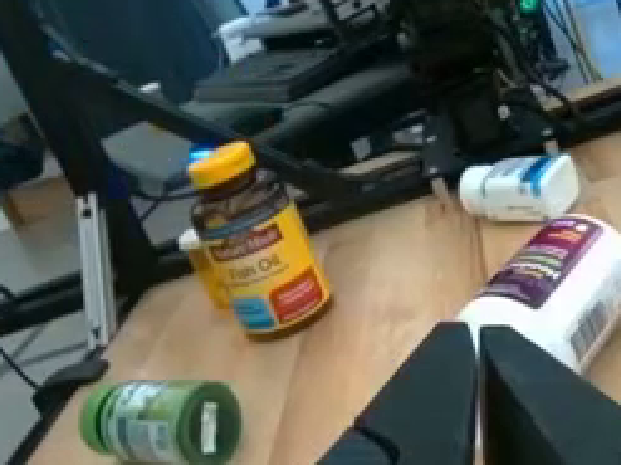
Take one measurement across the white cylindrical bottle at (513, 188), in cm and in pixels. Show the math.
Physical size ~ 9.1 cm
Edges: (461, 188), (579, 188)
Size in the image = 579 - 461 = 118 px
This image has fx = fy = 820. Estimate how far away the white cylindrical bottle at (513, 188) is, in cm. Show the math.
Depth = focal length * physical size / size in the image = 820 * 9.1 / 118 = 63.2 cm
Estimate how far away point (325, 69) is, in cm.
110.3
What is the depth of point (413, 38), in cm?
71.5
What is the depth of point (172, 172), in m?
0.928
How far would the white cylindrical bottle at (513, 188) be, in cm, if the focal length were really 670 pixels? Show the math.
Depth = focal length * physical size / size in the image = 670 * 9.1 / 118 = 51.7 cm
